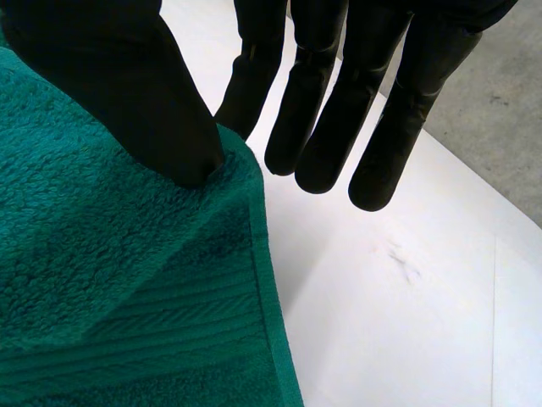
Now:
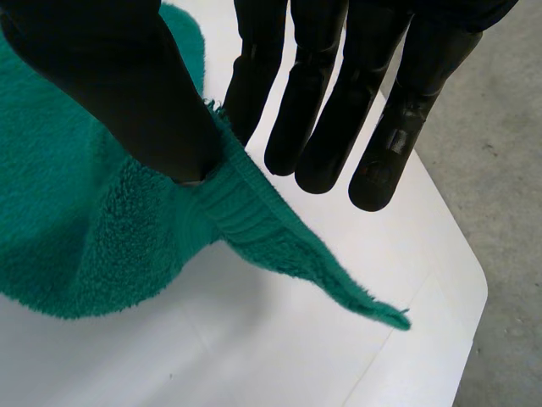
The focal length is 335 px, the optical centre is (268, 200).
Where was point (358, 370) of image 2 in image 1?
[485, 366]
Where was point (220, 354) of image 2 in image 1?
[339, 393]
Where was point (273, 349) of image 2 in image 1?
[390, 368]
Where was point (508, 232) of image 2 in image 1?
out of view
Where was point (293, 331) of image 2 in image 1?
[401, 340]
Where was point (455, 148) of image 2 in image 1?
[462, 112]
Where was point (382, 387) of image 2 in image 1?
[518, 378]
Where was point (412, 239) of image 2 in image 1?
[462, 210]
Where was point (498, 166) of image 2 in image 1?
[513, 114]
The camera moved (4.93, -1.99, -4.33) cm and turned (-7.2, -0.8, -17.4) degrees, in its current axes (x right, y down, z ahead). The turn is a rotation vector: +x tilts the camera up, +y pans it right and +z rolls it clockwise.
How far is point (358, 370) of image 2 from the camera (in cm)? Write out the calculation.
Same point in image 1: (485, 366)
Lens distortion: small
Corrected for the turn = (485, 366) rotated by (7.2, 0.8, 17.4) degrees = (427, 371)
Disparity in x = 427 − 358 = 69 px
Pixels from centre = 427 − 268 = 159 px
Depth = (focal length × move right − pixels from centre × move ahead) / disparity = (335 × 4.93 − 159 × (-4.33)) / 69 = (1651.55 − (-688.47)) / 69 = 2340.02 / 69 = 33.9 cm
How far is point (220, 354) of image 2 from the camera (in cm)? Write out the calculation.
Same point in image 1: (339, 393)
Lens distortion: small
Corrected for the turn = (339, 393) rotated by (7.2, 0.8, 17.4) degrees = (288, 353)
Disparity in x = 288 − 220 = 68 px
Pixels from centre = 288 − 268 = 20 px
Depth = (focal length × move right − pixels from centre × move ahead) / disparity = (335 × 4.93 − 20 × (-4.33)) / 68 = (1651.55 − (-86.6)) / 68 = 1738.15 / 68 = 25.6 cm
